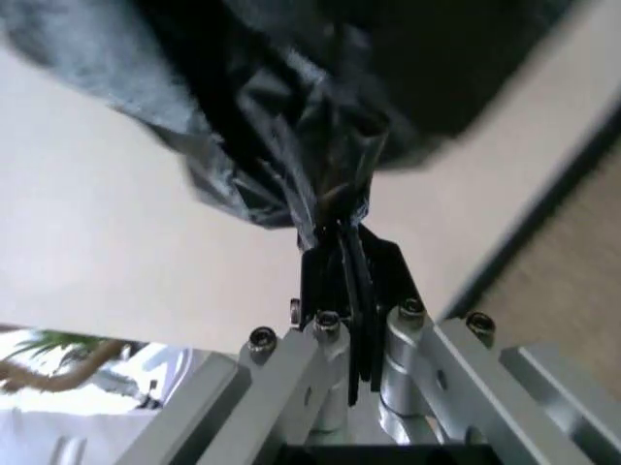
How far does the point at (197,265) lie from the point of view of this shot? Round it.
About 51 centimeters.
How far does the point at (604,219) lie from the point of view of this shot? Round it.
About 45 centimeters.
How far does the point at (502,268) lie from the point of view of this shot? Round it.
About 58 centimeters.
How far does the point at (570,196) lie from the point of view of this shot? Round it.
About 49 centimeters.
